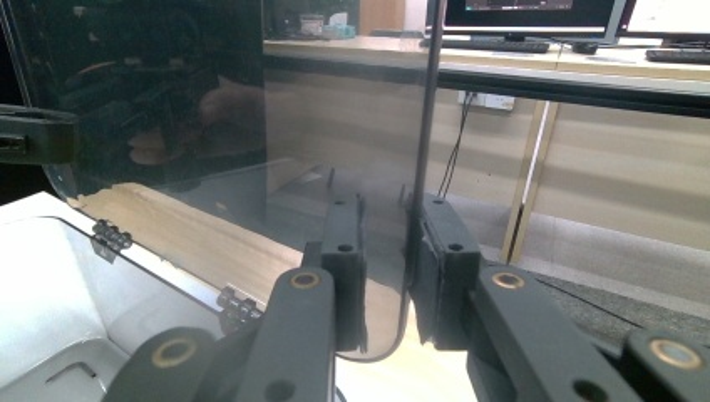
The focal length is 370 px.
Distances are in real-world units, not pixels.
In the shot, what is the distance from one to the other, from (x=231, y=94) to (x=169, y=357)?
0.101 meters

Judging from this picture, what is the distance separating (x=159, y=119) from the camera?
0.564 feet

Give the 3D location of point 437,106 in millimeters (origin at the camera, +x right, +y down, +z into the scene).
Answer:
(282, -316, 1226)

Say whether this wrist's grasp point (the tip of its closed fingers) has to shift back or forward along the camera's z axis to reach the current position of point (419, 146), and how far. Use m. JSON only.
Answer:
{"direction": "back", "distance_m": 0.027}

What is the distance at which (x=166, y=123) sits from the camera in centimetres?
17.0

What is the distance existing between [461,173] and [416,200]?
1266 mm

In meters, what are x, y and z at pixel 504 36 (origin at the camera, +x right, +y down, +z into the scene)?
(0.571, -0.622, 1.372)

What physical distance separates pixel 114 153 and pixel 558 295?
4.580 feet

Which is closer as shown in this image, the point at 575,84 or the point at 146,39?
the point at 146,39

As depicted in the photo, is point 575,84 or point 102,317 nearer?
point 102,317

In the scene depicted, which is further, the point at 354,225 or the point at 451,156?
the point at 451,156

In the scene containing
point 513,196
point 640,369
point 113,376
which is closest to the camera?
point 640,369

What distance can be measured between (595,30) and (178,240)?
147.9cm

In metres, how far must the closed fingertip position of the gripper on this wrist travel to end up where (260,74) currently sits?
0.060

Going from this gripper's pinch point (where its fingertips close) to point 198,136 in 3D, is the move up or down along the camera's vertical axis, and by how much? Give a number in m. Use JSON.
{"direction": "up", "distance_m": 0.035}

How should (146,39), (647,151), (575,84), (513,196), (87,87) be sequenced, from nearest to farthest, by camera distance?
(146,39), (87,87), (575,84), (647,151), (513,196)

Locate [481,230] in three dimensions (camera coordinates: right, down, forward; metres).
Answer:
(0.542, 0.129, 1.550)

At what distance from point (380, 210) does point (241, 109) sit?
0.229 feet

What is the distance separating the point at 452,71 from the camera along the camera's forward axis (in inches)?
33.28

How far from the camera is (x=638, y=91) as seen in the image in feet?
2.216

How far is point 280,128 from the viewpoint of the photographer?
0.117 m

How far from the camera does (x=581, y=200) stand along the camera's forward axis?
3.812 ft

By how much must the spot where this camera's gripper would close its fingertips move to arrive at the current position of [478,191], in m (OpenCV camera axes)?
(0.434, -0.036, 1.189)

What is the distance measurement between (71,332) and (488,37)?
1540 millimetres

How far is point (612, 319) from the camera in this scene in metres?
1.154

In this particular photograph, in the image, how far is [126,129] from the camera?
0.186m

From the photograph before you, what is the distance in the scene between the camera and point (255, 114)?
126 mm
